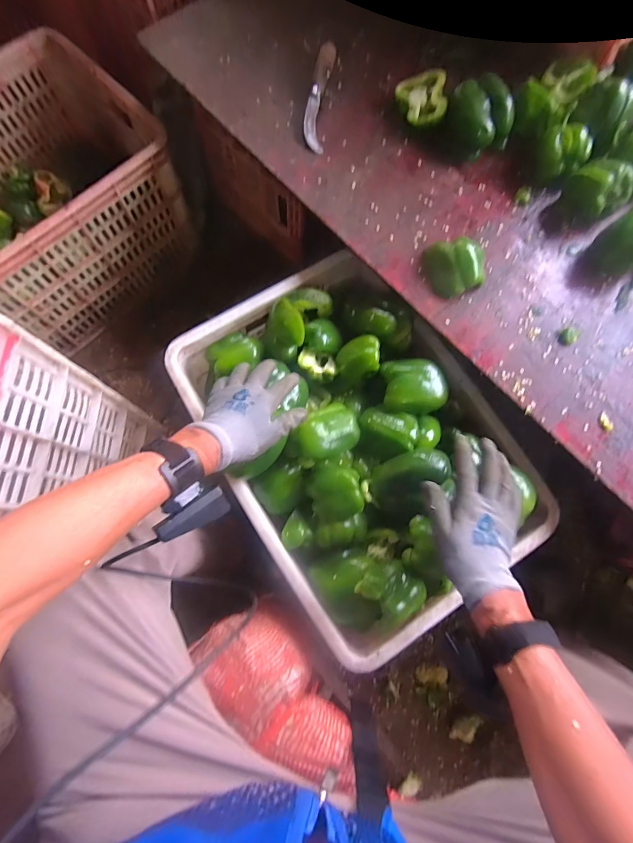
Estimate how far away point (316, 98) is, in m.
0.61
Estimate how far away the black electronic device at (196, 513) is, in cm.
36.4
